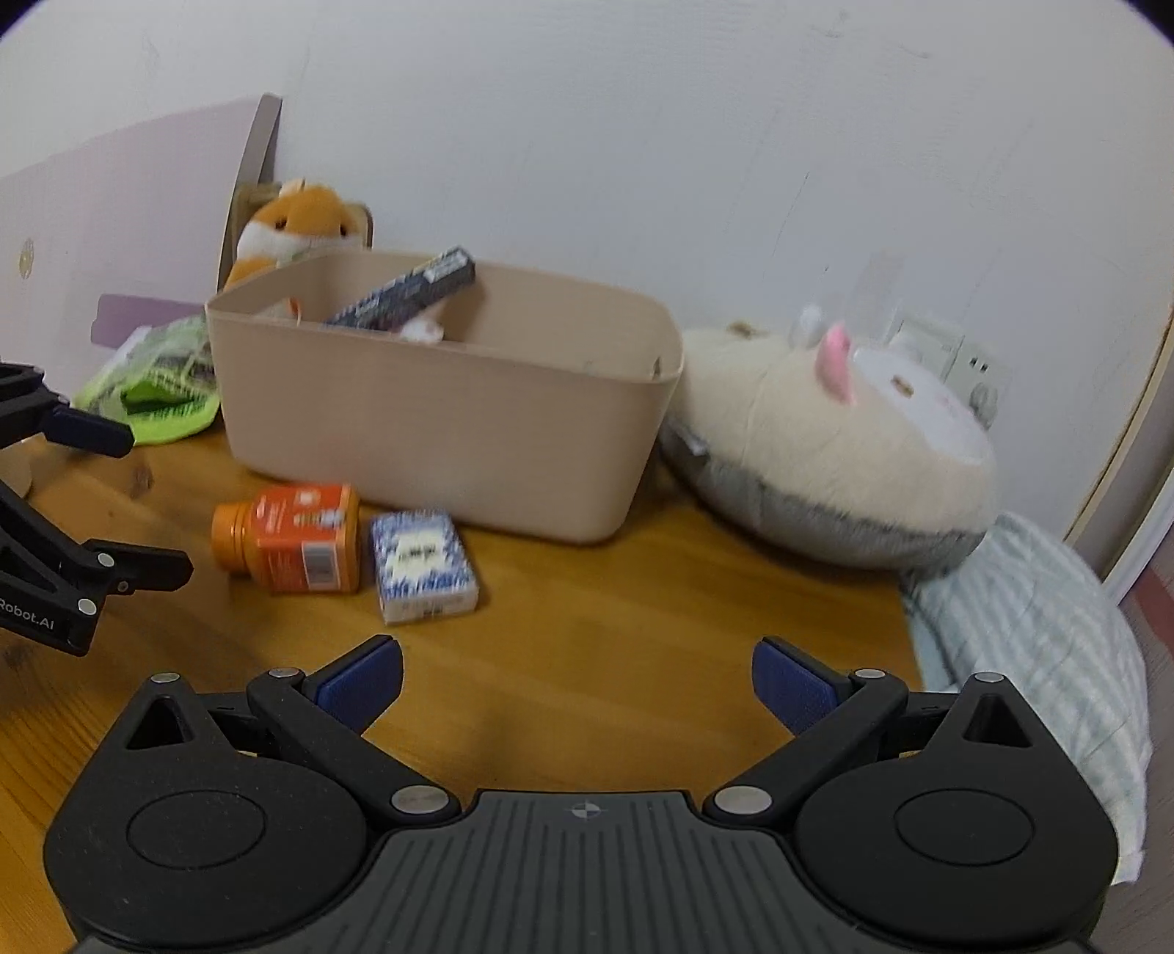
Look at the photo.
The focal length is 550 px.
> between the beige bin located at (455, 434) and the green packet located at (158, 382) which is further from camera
The green packet.
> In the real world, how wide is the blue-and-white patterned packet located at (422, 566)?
4.8 cm.
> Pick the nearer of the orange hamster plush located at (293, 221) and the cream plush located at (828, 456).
The cream plush.
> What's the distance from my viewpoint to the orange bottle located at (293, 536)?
24.0 cm.
